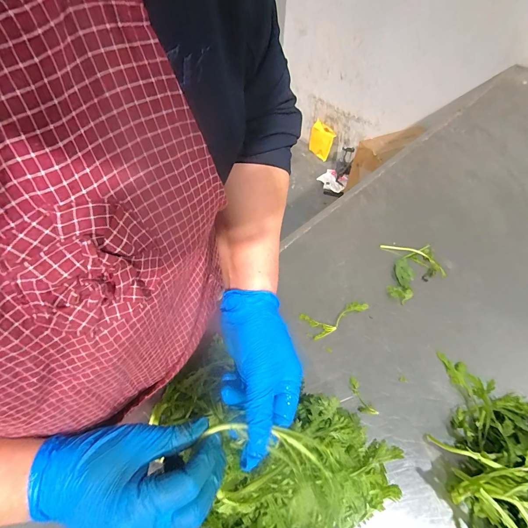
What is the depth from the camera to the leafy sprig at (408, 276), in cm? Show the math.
Edges: (380, 246), (445, 275)
Physical span across the view ≈ 13.1 cm
Span in pixels = √((445 − 380)² + (275 − 246)²) = 71 px
Focal length ≈ 310 px
Depth = focal length × physical span ÷ span in pixels = 310 × 13.1 ÷ 71 = 57.2 cm
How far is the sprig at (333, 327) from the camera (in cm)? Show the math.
Edges: (300, 320), (368, 305)
Physical span across the view ≈ 11.4 cm
Span in pixels = √((368 − 300)² + (320 − 305)²) = 70 px
Depth = focal length × physical span ÷ span in pixels = 310 × 11.4 ÷ 70 = 50.5 cm
